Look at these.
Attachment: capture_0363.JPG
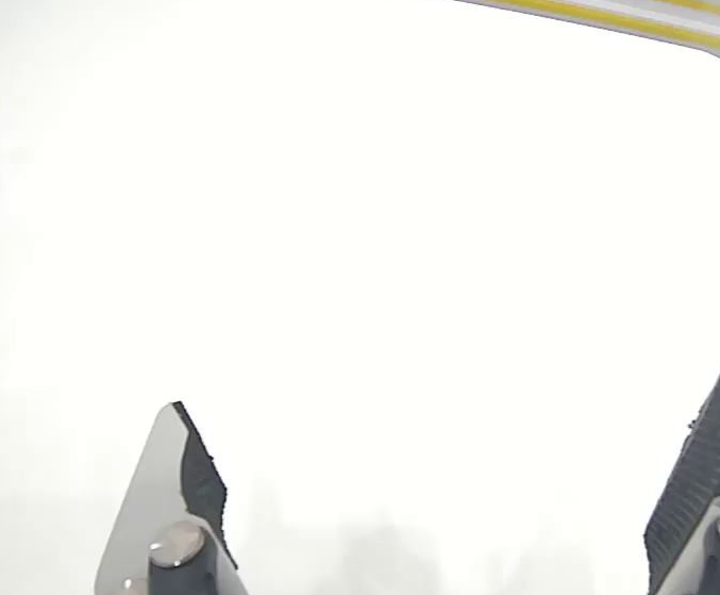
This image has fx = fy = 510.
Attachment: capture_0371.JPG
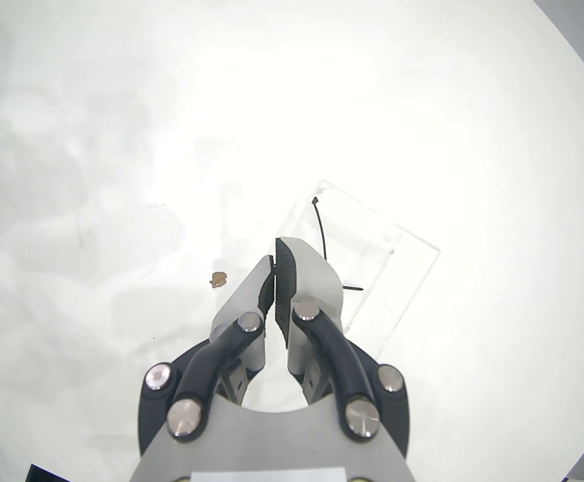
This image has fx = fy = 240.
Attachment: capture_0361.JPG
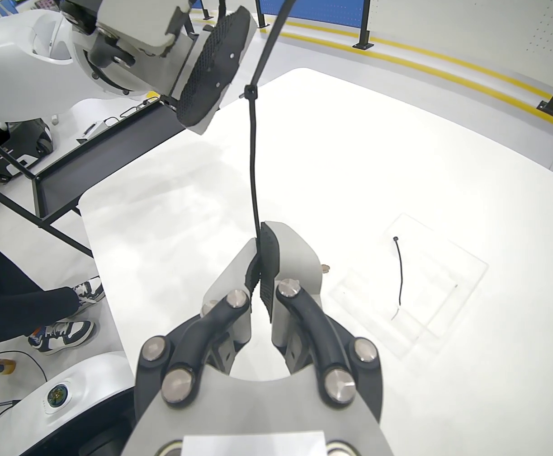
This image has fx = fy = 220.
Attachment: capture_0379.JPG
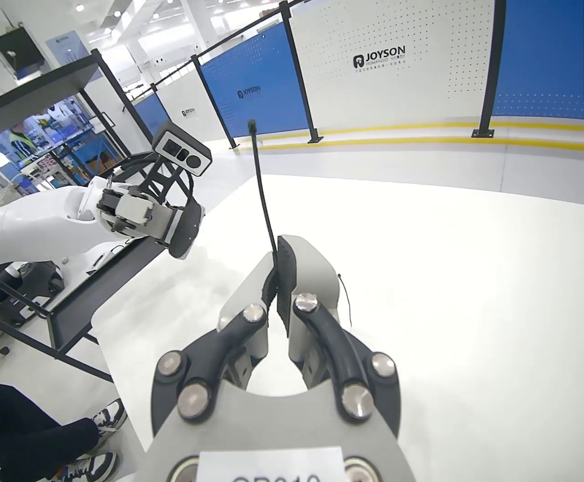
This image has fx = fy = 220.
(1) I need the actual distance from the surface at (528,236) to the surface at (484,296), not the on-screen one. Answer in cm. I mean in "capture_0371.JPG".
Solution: That's roughly 7.1 centimetres.
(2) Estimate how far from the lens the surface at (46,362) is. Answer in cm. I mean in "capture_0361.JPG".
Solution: Its depth is about 71.3 centimetres.
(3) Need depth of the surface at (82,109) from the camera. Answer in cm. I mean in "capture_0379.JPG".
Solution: Somewhere near 280.1 centimetres.
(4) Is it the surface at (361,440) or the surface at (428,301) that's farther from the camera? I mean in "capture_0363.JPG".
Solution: It would be the surface at (428,301).
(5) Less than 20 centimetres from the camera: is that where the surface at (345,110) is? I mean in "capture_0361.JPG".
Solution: no
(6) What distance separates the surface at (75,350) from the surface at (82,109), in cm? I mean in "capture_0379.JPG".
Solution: I'd say 331.0 centimetres.
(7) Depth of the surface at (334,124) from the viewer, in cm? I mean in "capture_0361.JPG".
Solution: Roughly 39.3 centimetres from the viewpoint.
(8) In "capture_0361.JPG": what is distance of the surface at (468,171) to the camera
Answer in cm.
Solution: I'd say 30.7 centimetres.
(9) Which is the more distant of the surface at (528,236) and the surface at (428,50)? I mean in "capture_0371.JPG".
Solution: The surface at (528,236) is further away.
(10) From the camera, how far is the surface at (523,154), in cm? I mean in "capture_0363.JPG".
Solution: Around 31.5 centimetres.
